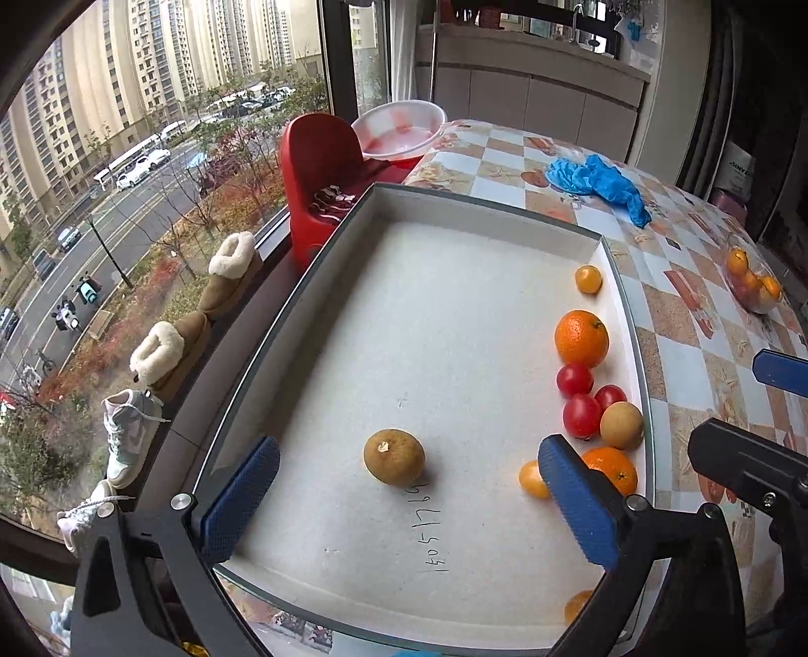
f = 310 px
A gripper closing on the brown fruit located at (394,456) needs an opening of about 1 in.
Of the brown fruit located at (394,456) and the tray located at (506,212), nearest the camera position is the brown fruit.
